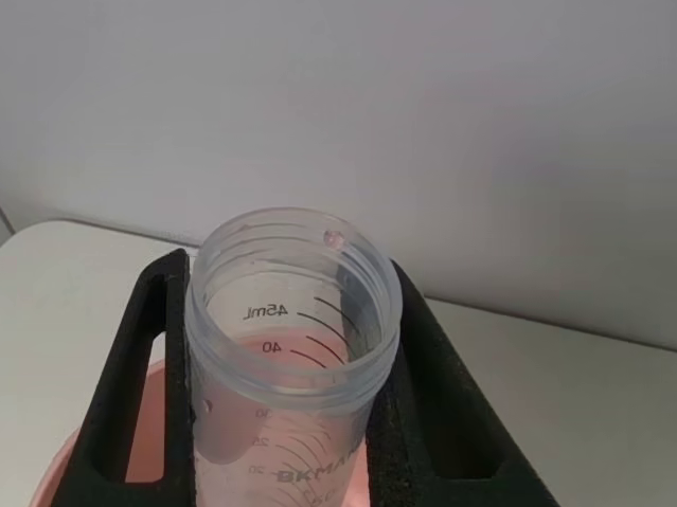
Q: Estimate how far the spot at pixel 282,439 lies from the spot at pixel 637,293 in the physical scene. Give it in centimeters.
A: My estimate is 21.1 centimeters.
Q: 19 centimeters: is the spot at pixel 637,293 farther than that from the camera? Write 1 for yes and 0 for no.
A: 1
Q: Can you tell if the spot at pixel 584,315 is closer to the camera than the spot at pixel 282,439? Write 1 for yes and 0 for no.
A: 0
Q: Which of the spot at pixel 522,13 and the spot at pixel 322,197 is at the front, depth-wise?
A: The spot at pixel 522,13 is nearer.
